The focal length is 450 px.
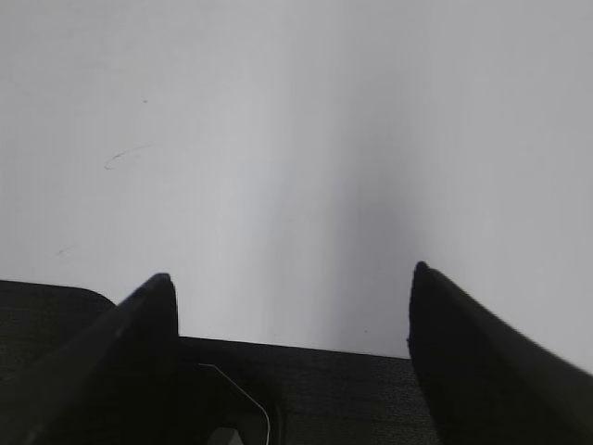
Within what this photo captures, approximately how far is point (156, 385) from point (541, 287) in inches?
11.12

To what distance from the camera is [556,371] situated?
74mm

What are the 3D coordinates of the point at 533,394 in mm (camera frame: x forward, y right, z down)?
(67, 34, 28)

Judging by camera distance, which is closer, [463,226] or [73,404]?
[73,404]

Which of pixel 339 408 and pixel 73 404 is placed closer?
pixel 73 404

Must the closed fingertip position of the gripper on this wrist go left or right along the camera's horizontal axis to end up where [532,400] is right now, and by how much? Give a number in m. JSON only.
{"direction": "right", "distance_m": 0.035}

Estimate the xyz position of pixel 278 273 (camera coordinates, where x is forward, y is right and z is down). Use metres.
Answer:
(0.306, -0.014, 0.045)

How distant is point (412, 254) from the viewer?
0.311 metres

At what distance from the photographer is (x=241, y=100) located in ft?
1.096

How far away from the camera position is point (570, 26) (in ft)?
1.154

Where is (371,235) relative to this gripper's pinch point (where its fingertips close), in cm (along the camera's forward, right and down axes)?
(19.2, 5.1, -0.5)

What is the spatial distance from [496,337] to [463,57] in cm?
30.6

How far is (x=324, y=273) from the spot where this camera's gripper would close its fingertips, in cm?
18.8

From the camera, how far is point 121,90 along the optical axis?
334 mm

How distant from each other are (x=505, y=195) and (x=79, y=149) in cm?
30.2

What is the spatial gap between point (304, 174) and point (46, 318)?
0.643ft

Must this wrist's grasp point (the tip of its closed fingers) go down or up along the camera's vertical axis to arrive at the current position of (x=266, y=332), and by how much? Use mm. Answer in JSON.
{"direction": "down", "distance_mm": 57}

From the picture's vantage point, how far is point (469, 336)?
0.087m

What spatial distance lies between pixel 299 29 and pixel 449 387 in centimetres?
30.7

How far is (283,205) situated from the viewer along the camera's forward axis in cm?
31.7

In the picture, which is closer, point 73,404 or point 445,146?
point 73,404

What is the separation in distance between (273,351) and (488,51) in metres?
0.273

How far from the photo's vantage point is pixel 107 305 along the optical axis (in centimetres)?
30.1

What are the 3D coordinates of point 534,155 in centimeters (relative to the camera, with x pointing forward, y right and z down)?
(32.8, 16.9, -3.6)

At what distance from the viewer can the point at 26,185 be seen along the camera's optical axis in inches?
12.46
